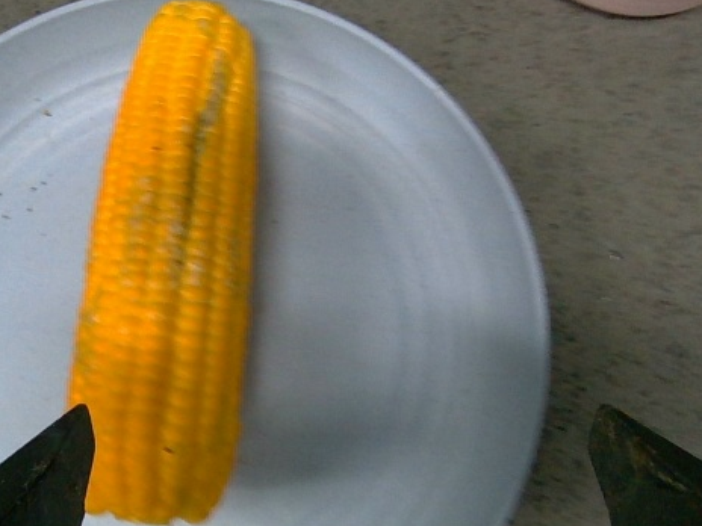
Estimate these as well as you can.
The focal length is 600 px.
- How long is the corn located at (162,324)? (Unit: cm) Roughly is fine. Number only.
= 15
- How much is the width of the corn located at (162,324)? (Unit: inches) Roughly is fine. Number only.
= 2
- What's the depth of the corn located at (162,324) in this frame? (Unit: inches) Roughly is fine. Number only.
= 6
